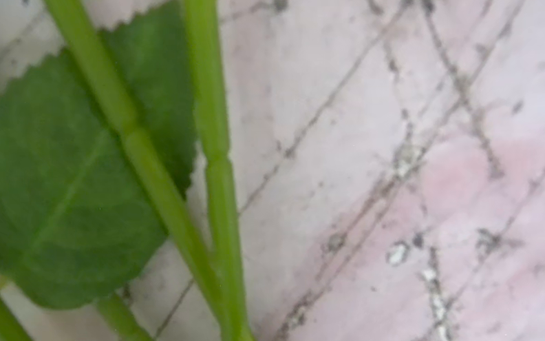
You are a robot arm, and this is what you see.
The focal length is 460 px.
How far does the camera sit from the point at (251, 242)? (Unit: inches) 3.4 in, roughly.
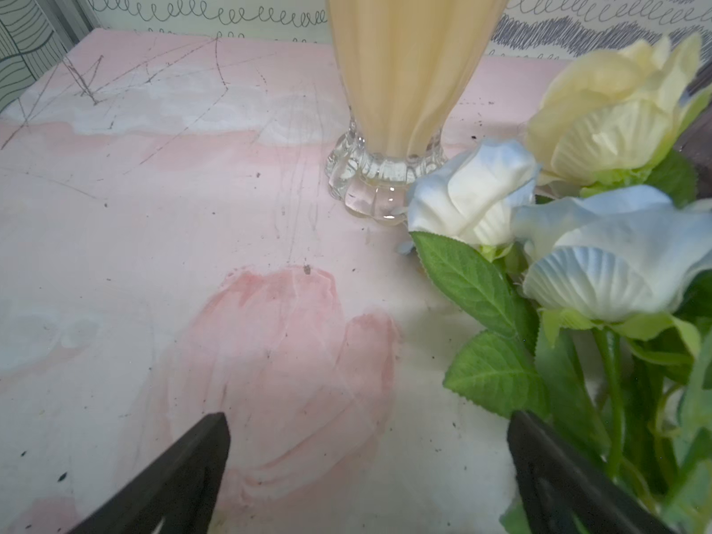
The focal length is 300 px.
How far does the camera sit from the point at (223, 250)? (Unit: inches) 7.2 in, roughly.
